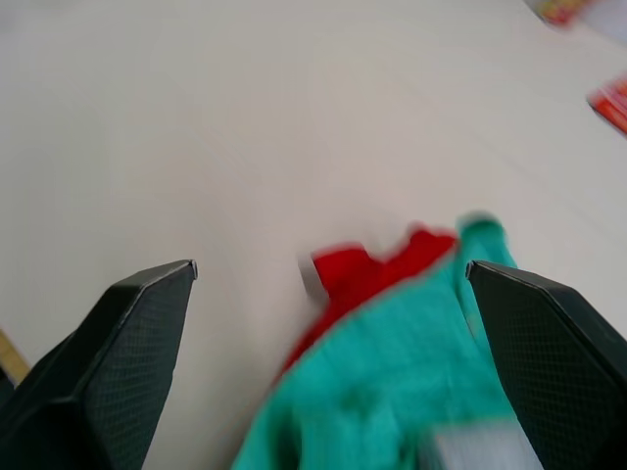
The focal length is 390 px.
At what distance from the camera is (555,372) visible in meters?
0.066

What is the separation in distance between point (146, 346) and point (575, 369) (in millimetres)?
74

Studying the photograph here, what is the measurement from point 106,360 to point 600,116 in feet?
1.824

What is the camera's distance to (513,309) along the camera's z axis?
0.080 m

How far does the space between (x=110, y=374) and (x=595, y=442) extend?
7.6 centimetres

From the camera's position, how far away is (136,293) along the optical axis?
0.234ft

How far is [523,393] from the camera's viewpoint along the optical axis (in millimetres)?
76

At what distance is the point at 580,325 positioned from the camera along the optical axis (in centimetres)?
6.4

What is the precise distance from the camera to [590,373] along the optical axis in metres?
0.059

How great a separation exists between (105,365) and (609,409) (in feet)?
0.250

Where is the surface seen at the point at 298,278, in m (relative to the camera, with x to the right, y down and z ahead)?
(-0.010, 0.028, 0.238)

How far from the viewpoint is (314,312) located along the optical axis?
221 millimetres

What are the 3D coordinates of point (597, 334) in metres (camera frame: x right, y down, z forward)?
(0.046, 0.016, 0.062)

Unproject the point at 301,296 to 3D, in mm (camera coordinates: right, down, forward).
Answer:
(-8, 37, 229)

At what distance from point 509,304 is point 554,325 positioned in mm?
15

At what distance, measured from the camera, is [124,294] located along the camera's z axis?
7.1 cm

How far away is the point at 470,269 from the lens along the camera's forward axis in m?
0.104
